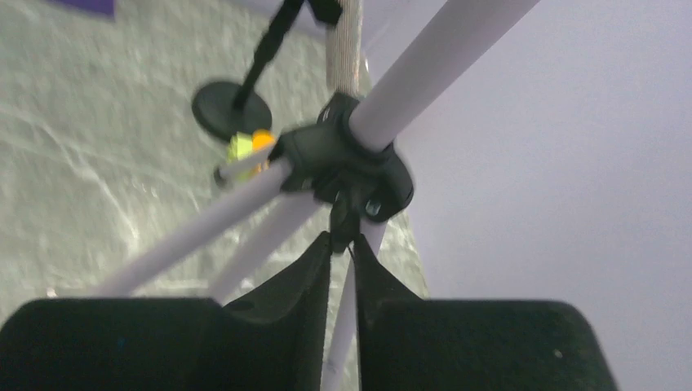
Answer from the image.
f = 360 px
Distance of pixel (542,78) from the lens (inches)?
Its depth is about 18.2 inches.
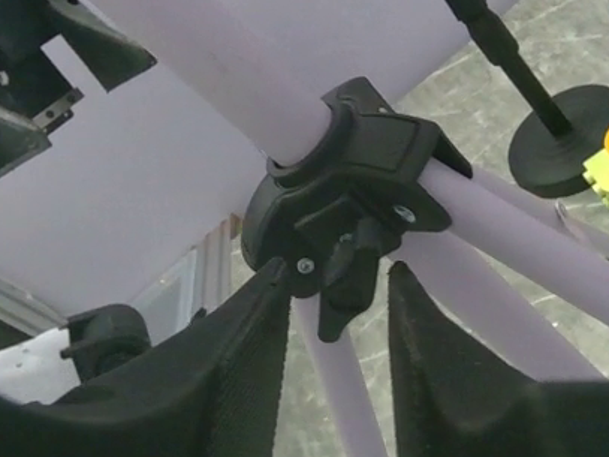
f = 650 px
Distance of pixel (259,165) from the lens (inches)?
Its depth is about 34.1 inches.
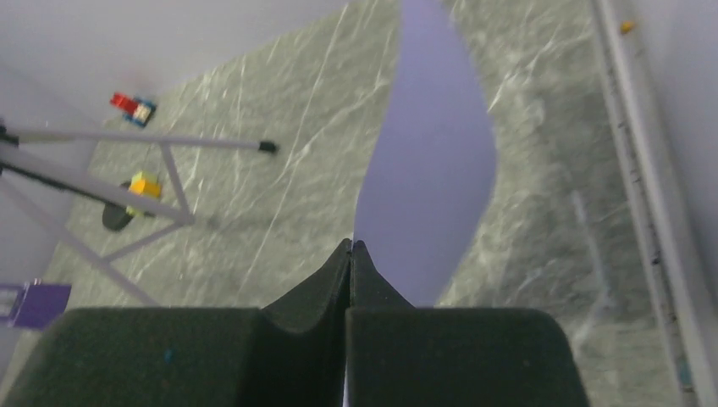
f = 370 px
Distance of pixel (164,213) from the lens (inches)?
Its depth is about 21.1 inches.
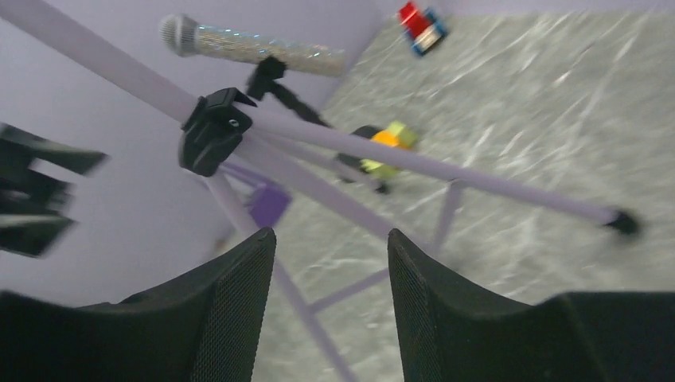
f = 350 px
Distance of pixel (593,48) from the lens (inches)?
Its depth is about 14.7 inches.
